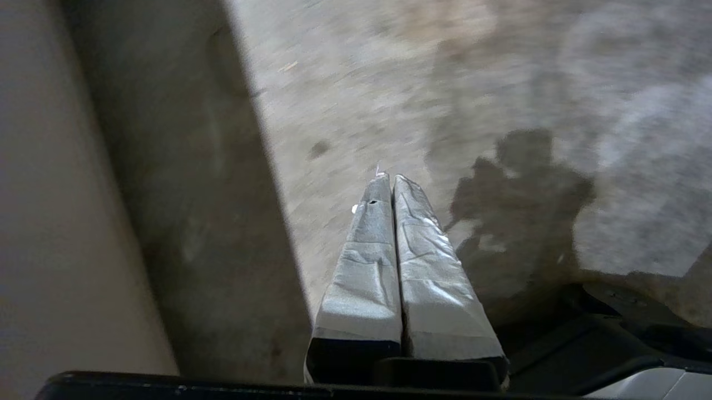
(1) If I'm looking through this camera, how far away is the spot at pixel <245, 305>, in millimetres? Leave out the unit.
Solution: 539
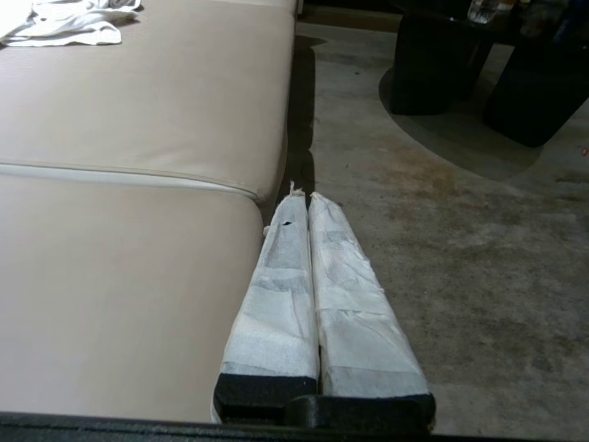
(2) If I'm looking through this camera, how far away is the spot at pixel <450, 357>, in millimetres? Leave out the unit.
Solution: 837
